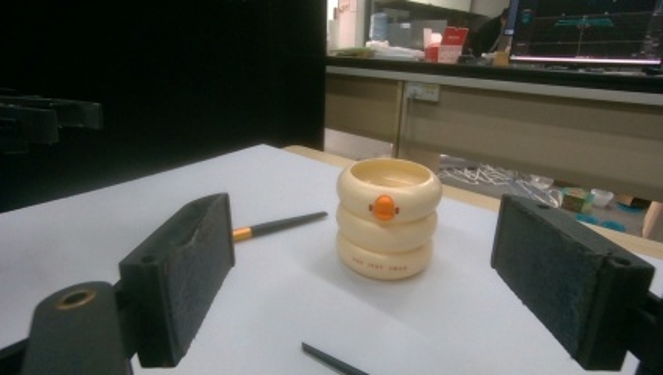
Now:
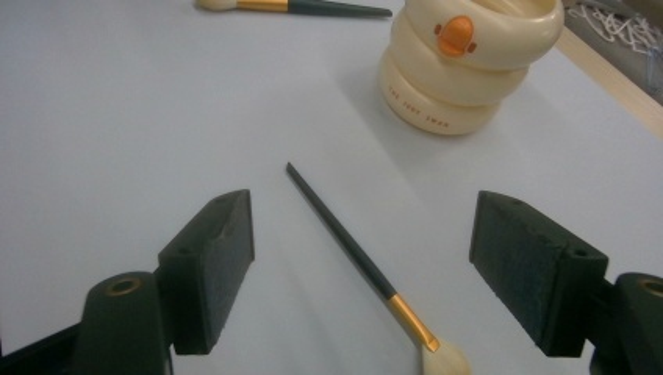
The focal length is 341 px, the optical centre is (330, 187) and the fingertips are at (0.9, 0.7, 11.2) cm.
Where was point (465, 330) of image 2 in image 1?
out of view
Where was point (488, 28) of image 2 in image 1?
[400, 197]
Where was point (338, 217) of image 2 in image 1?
[366, 371]
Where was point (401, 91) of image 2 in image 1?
[362, 257]
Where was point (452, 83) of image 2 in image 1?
[395, 237]
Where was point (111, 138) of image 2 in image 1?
out of view
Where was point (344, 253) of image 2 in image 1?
out of view
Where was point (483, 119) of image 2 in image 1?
[428, 254]
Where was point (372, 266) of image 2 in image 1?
out of view
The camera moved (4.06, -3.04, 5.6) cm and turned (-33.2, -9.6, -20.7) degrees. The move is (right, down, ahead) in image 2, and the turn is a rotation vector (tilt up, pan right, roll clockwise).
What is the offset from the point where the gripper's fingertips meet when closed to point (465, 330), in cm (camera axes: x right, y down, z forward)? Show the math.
Match in image 1: out of view, so can't triangulate
Estimated depth ~ 19.6 cm
Right of the camera = (x - centre x) * depth / focal length = (465 - 330) * 19.6 / 341 = 7.8 cm
Down from the camera = (y - centre y) * depth / focal length = (330 - 187) * 19.6 / 341 = 8.2 cm
Offset = (right, down, depth) - fingertips = (7.8, 8.2, 19.6) - (0.9, 0.7, 11.2) = (6.9, 7.5, 8.4) cm
Would closing now pinch that exact spot? no
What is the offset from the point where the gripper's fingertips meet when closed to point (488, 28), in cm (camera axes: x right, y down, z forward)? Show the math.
Match in image 1: (400, 197)
Lens distortion: small
Without the rotation = (400, 197) rotated by (33.2, 9.6, 20.7) degrees = (509, 21)
Parallax in x = 509 - 488 = 21 px
Pixels from centre = 509 - 330 = 179 px
Depth = (focal length * move right - pixels from centre * move ahead) / parallax = (341 * 4.06 - 179 * 5.6) / 21 = (1384.46 - 1002.4) / 21 = 382.06 / 21 = 18.2 cm
Right of the camera = (x - centre x) * depth / focal length = (488 - 330) * 18.2 / 341 = 8.4 cm
Down from the camera = (y - centre y) * depth / focal length = (28 - 187) * 18.2 / 341 = -8.5 cm
Offset = (right, down, depth) - fingertips = (8.4, -8.5, 18.2) - (0.9, 0.7, 11.2) = (7.5, -9.2, 7.0) cm
Would closing now pinch that exact spot? no
